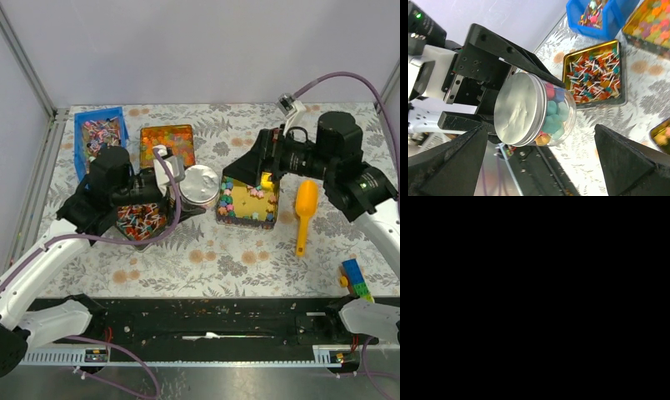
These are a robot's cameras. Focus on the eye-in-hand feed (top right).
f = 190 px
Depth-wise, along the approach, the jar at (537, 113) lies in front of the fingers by 31 millimetres.
